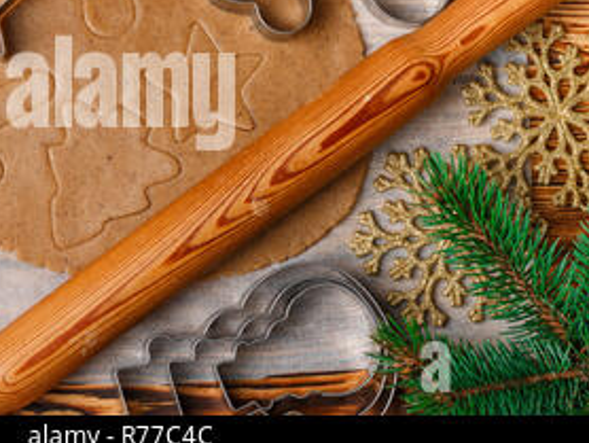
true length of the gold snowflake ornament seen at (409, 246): 9.1 cm
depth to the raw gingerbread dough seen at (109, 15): 62.2 cm
